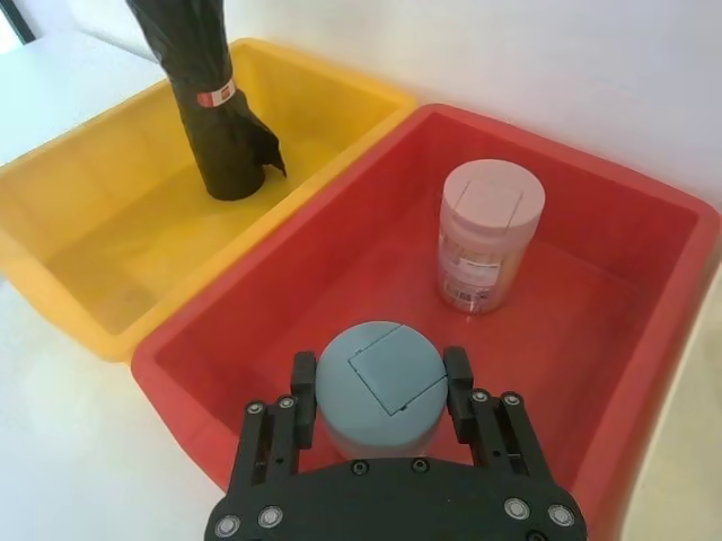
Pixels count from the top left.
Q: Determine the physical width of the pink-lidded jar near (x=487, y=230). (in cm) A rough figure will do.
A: 5 cm
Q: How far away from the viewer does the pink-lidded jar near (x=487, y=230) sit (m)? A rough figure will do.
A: 0.21 m
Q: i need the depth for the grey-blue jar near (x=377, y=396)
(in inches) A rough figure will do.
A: 6 in
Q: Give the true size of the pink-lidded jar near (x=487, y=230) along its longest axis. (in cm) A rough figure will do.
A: 9 cm
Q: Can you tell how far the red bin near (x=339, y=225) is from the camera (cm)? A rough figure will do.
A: 26 cm
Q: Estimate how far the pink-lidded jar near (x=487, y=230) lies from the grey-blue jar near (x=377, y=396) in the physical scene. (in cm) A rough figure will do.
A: 10 cm
